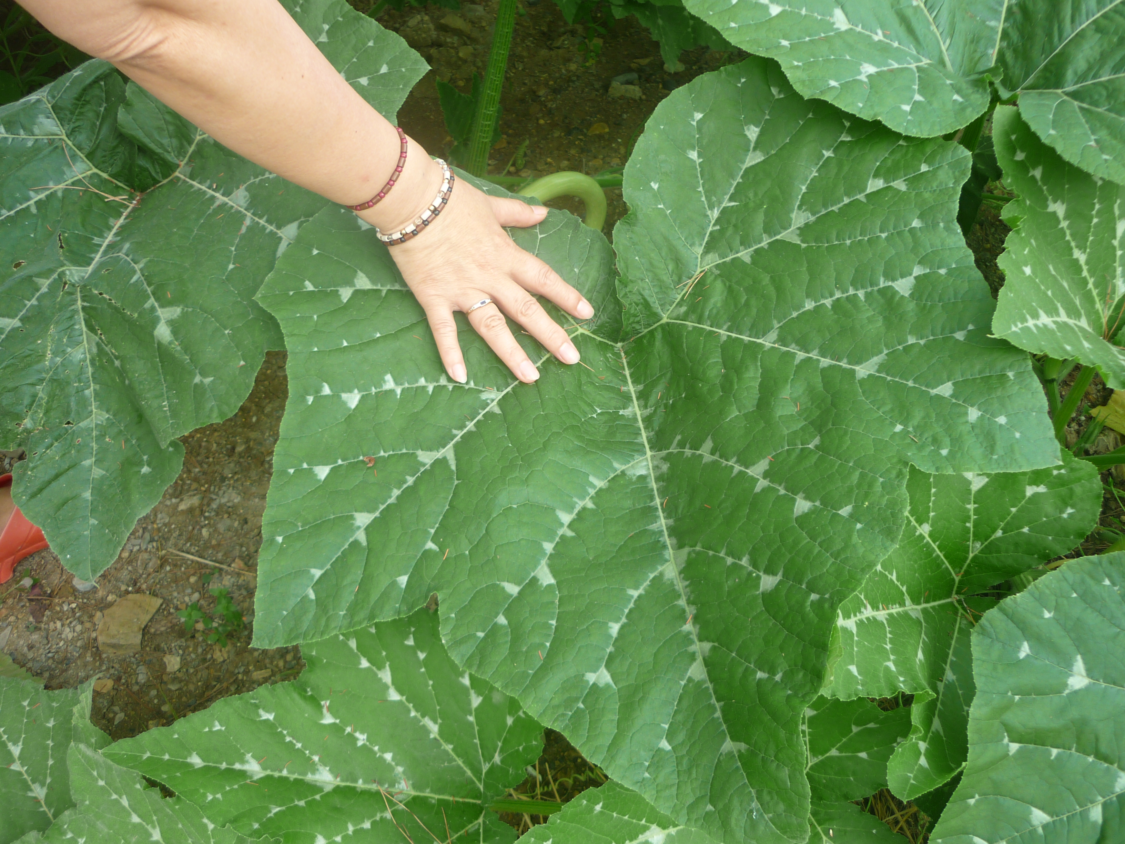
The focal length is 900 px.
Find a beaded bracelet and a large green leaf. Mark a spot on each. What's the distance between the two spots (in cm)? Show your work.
Beaded bracelet: pixel (424, 214), depth ≈ 59.3 cm
Large green leaf: pixel (943, 603), depth ≈ 71.0 cm
Gap in the image plane ≈ 48.1 cm
Depth gap = 71.0 − 59.3 = 11.7 cm
Straight-line distance = √(gap in the image plane² + depth gap²) = √(48.1² + 11.7²) = 49.5 cm
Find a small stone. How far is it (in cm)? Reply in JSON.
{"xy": [126, 623], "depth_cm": 88.2}
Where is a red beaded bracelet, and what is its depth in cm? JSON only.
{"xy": [389, 181], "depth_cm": 57.4}
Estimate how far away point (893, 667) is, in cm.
65.0
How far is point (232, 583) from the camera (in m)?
0.90
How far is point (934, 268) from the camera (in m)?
0.56
